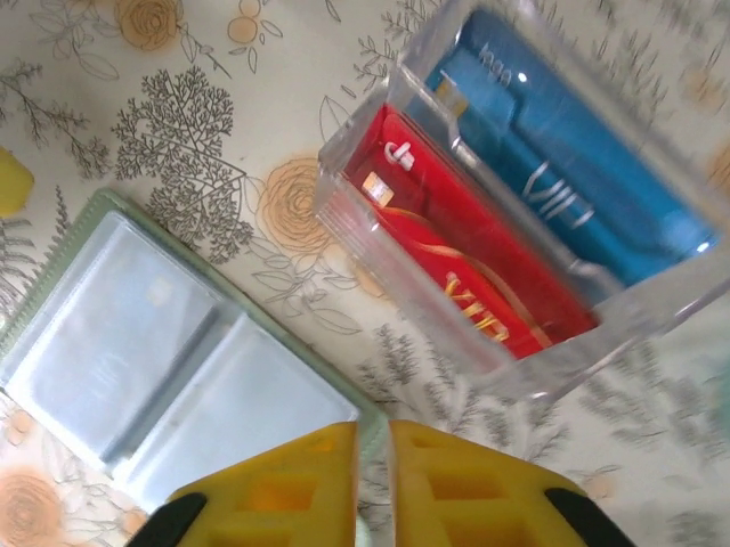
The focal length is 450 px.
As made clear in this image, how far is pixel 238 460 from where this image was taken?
0.599ft

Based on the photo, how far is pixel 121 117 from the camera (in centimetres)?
19.1

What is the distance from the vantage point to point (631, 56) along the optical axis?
166 millimetres

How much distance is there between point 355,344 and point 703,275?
11.9cm

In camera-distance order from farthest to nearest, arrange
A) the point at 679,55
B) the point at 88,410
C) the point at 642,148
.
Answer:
the point at 88,410 > the point at 679,55 > the point at 642,148

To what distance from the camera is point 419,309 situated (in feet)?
0.571

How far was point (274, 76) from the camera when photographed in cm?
18.2

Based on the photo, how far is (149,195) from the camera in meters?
0.191

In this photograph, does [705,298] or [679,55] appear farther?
[679,55]

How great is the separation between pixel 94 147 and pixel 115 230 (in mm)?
41

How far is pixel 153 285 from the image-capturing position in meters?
0.182

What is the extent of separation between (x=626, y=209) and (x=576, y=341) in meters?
0.042

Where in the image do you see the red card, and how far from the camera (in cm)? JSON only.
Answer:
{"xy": [479, 285], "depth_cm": 14.5}

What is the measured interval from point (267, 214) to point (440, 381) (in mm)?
98

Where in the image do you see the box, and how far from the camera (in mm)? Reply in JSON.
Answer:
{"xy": [365, 222], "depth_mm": 162}

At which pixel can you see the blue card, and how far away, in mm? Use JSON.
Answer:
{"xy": [559, 171], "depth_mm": 125}

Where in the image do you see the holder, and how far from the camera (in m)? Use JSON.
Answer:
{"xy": [171, 376], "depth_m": 0.184}

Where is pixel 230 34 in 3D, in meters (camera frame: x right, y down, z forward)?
(-0.057, -0.099, 0.184)

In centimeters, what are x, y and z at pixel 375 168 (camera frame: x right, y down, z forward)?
(0.2, -3.4, 14.6)

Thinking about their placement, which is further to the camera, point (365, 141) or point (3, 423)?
point (3, 423)

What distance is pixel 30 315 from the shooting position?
19.6 cm
